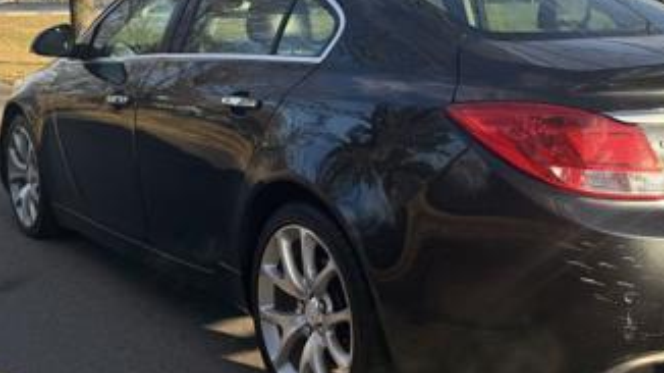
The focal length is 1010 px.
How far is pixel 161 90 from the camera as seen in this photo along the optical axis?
4.28 m

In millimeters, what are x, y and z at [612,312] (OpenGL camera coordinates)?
(733, -332, -2632)

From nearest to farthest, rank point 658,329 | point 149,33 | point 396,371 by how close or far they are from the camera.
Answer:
point 658,329, point 396,371, point 149,33

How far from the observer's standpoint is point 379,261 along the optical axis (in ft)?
9.92

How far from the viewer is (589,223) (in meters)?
2.61

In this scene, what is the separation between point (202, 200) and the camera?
13.0 feet

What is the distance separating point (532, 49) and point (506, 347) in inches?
34.7

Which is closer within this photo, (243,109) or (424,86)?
(424,86)

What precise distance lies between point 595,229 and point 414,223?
1.77 ft

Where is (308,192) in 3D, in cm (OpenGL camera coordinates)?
(-7, -2, -332)

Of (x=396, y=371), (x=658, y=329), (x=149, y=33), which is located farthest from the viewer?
(x=149, y=33)

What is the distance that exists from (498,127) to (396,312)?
643mm

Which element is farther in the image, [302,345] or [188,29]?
[188,29]

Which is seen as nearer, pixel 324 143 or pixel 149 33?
pixel 324 143

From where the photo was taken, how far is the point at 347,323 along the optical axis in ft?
10.8

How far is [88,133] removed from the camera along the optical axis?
4.95m

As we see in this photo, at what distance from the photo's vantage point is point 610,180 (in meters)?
2.64

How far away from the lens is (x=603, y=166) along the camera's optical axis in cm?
264

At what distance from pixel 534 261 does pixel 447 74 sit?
2.07 ft

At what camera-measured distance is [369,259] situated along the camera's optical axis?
3.05 metres

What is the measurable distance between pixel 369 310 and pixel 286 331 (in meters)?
0.52

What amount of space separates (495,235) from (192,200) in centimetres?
162

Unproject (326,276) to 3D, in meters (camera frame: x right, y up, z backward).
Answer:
(-0.01, -0.29, -3.32)
